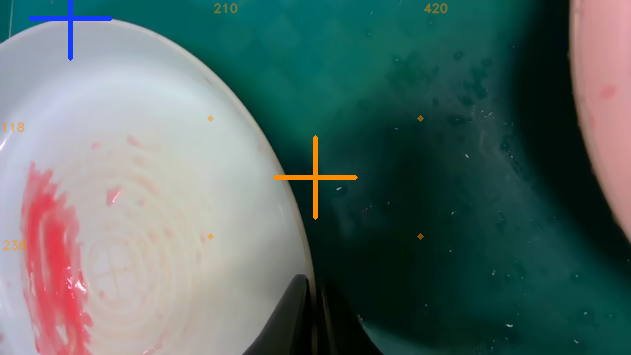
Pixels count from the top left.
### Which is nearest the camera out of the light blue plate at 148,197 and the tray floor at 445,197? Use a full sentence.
Comparing the light blue plate at 148,197 with the tray floor at 445,197, the nearer to the camera is the tray floor.

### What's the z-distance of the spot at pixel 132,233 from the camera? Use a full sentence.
The spot at pixel 132,233 is at a depth of 12.4 centimeters.

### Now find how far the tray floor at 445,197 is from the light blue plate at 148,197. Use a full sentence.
A straight line from the light blue plate at 148,197 to the tray floor at 445,197 would be 10.4 centimeters long.

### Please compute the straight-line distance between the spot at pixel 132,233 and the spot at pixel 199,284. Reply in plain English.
Straight-line distance, the spot at pixel 132,233 to the spot at pixel 199,284: 3.4 centimeters.

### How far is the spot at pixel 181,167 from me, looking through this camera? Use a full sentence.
In camera coordinates, the spot at pixel 181,167 has a depth of 11.5 centimeters.

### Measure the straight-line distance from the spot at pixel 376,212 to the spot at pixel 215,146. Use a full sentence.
Taking depth into account, the spot at pixel 376,212 and the spot at pixel 215,146 are 5.8 centimeters apart.

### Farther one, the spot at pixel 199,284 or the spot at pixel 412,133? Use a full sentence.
Given the spot at pixel 199,284 and the spot at pixel 412,133, the farther one from the lens is the spot at pixel 199,284.

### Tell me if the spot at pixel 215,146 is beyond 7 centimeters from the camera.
Yes.

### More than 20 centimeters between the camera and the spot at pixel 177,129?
No.

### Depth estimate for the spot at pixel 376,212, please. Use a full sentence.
The distance from the camera to the spot at pixel 376,212 is 10.0 centimeters.

